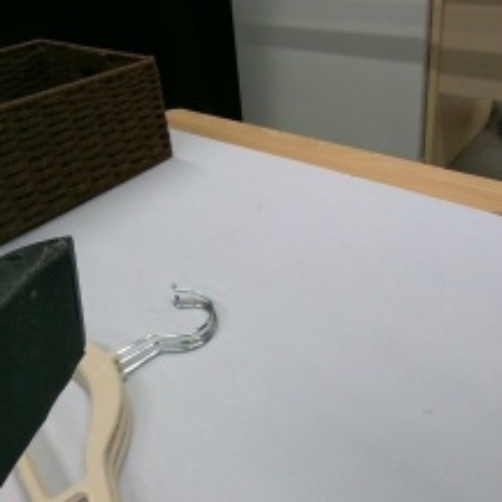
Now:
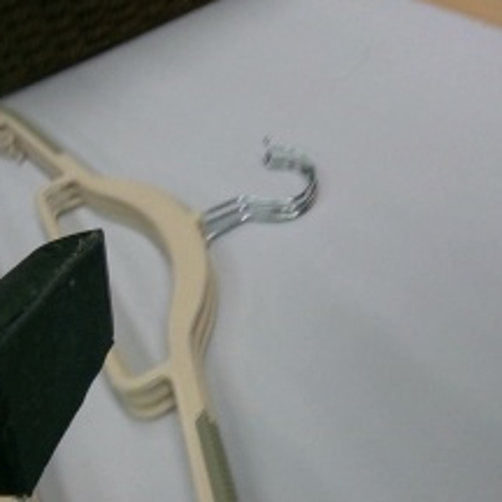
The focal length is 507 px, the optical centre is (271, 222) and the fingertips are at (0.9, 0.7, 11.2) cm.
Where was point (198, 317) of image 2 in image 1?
[113, 439]
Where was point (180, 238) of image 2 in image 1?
[98, 372]
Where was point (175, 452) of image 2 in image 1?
out of view
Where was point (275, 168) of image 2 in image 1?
[182, 307]
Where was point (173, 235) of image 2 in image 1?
[92, 371]
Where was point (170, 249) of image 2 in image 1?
[90, 383]
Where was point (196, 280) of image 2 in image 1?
[111, 406]
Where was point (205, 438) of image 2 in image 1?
out of view
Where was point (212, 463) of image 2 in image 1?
out of view
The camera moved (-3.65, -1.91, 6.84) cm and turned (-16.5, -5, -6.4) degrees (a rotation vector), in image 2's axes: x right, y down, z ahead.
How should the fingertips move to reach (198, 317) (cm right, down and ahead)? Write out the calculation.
In image 1: (113, 439)
Lens distortion: small
With the camera's turn undone = (113, 439) rotated by (16.5, 5, 6.4) degrees = (156, 264)
Shift in y = 264 − 317 = -53 px
Pixels from centre = 264 − 222 = 42 px
Depth = (focal length × move down − pixels from centre × move ahead) / shift = (507 × (-1.91) − 42 × 6.84) / (-53) = (-968.37 − 287.28) / (-53) = -1255.65 / (-53) = 23.7 cm
Right of the camera = (x − centre x) × depth / focal length = (198 − 271) × 23.7 / 507 = -3.4 cm
Down from the camera = (y − centre y) × depth / focal length = (317 − 222) × 23.7 / 507 = 4.4 cm
From the fingertips = (right, down, depth) − fingertips = (-3.4, 4.4, 23.7) − (0.9, 0.7, 11.2) = (-4.3, 3.7, 12.5) cm
Would closing now pinch that exact spot? no
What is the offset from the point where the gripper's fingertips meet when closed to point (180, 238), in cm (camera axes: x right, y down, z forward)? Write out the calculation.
In image 1: (98, 372)
Lens distortion: small
With the camera's turn undone = (98, 372) rotated by (16.5, 5, 6.4) degrees = (145, 204)
Shift in x = 145 − 180 = -35 px
Pixels from centre = 145 − 271 = -126 px
Depth = (focal length × move right − pixels from centre × move ahead) / shift = (507 × (-3.65) − (-126) × 6.84) / (-35) = (-1850.55 − (-861.84)) / (-35) = -988.71 / (-35) = 28.2 cm
Right of the camera = (x − centre x) × depth / focal length = (180 − 271) × 28.2 / 507 = -5.1 cm
Down from the camera = (y − centre y) × depth / focal length = (238 − 222) × 28.2 / 507 = 0.9 cm
From the fingertips = (right, down, depth) − fingertips = (-5.1, 0.9, 28.2) − (0.9, 0.7, 11.2) = (-6.0, 0.2, 17.0) cm
Would closing now pinch that exact spot? no
